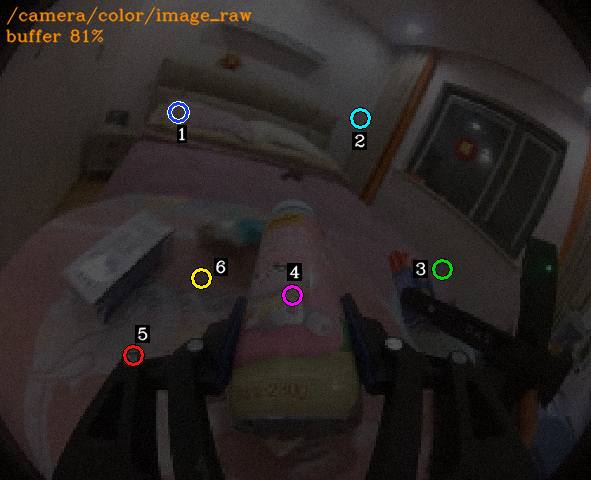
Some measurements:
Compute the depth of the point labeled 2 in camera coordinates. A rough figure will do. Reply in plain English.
About 245 cm from the camera.
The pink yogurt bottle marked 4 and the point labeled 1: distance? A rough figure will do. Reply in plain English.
Looks like 163 cm.
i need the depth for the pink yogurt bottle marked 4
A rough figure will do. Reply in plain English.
I'd say 9 cm.
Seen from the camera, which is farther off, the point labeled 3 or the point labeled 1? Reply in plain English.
The point labeled 3, I'd say.
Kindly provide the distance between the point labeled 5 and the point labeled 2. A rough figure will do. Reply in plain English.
It comes to 301 cm.
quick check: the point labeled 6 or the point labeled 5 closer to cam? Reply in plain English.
The point labeled 5, it seems.
